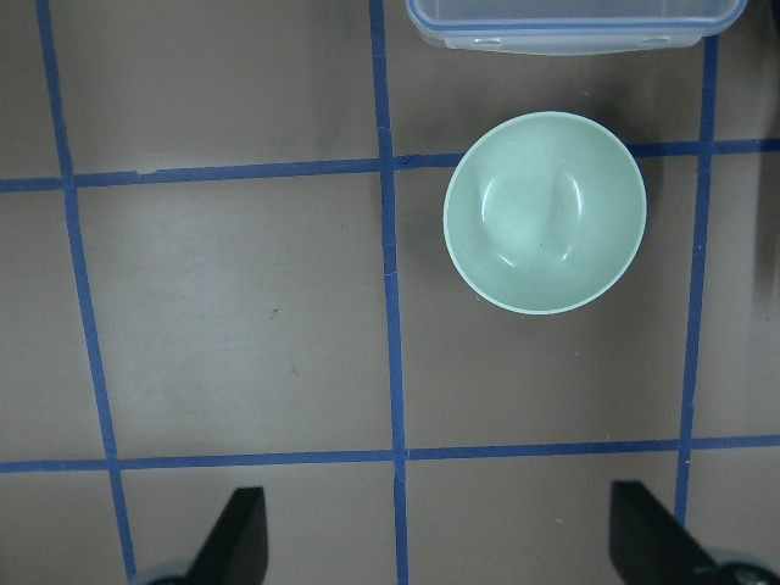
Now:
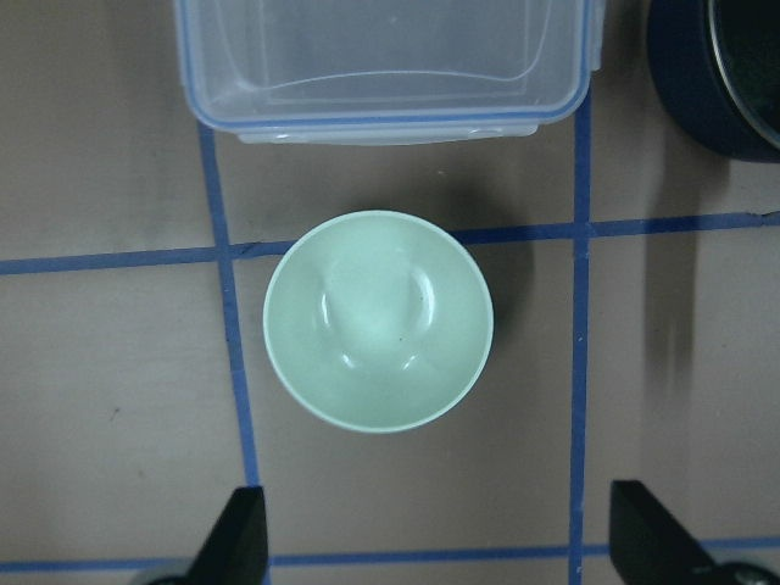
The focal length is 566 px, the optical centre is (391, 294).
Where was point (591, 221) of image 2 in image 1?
[714, 140]
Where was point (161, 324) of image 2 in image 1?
[325, 230]
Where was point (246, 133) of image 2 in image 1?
[452, 36]
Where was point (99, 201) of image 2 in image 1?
[278, 115]
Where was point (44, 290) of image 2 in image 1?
[220, 197]
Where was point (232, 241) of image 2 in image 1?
[395, 154]
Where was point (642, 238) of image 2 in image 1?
[758, 156]
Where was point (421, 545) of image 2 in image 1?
[544, 441]
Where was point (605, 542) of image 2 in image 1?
[713, 437]
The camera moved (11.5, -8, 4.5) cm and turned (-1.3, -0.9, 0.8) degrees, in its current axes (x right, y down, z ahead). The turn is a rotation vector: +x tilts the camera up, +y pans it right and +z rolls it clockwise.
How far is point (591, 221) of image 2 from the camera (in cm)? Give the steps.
Same point in image 1: (714, 140)
Lens distortion: small
Without the rotation = (714, 140) rotated by (1.3, 0.9, -0.8) degrees = (726, 120)
Shift in x = 726 − 591 = 135 px
Pixels from centre = 726 − 391 = 335 px
Depth = (focal length × move right − pixels from centre × move ahead) ÷ shift = (566 × 11.5 − 335 × 4.5) ÷ 135 = (6509 − 1507.5) ÷ 135 = 5001.5 ÷ 135 = 37.0 cm
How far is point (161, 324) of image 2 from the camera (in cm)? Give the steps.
Same point in image 1: (325, 230)
Lens distortion: small
Without the rotation = (325, 230) rotated by (1.3, 0.9, -0.8) degrees = (333, 218)
Shift in x = 333 − 161 = 172 px
Pixels from centre = 333 − 391 = -58 px
Depth = (focal length × move right − pixels from centre × move ahead) ÷ shift = (566 × 11.5 − (-58) × 4.5) ÷ 172 = (6509 − (-261)) ÷ 172 = 6770 ÷ 172 = 39.4 cm
